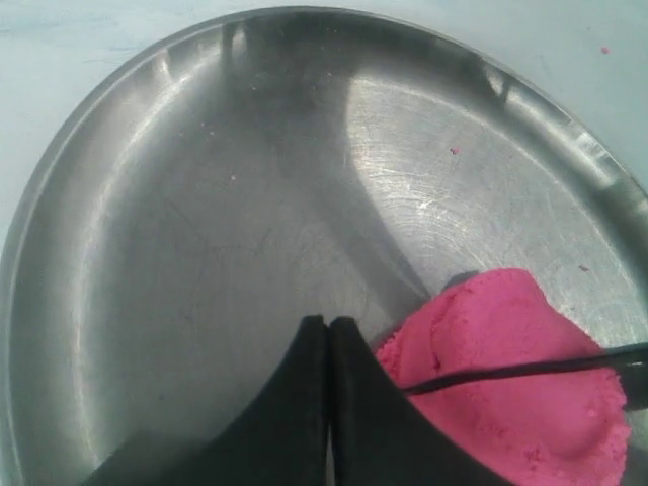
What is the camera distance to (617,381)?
140mm

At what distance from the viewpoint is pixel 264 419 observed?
0.074 m

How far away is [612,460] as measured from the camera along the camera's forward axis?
124 mm

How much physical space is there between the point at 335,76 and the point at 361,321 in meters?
0.104

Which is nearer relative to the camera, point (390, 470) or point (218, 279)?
point (390, 470)

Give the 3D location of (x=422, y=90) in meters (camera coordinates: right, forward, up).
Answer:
(0.044, 0.218, 0.057)

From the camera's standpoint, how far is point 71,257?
0.441 ft

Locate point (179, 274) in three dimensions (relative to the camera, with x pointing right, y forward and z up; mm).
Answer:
(-41, 144, -16)

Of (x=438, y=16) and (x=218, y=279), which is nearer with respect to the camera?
(x=218, y=279)

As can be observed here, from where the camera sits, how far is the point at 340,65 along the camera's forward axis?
0.679ft

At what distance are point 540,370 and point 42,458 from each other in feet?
0.389

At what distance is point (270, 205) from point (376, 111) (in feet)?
0.225

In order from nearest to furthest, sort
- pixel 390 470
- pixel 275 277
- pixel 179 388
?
pixel 390 470, pixel 179 388, pixel 275 277

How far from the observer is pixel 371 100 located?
20.7cm

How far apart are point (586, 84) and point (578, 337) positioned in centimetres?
20.6

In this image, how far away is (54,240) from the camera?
5.28 inches

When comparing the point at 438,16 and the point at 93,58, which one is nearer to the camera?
the point at 93,58

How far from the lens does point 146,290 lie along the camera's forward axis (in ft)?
0.457

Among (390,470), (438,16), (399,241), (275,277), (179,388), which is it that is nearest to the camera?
(390,470)

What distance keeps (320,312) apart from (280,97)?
3.35 inches

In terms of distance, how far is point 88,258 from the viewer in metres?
0.136

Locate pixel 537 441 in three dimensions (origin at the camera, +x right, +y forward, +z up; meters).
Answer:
(0.049, 0.116, -0.051)

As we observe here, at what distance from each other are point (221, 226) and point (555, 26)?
0.271 metres
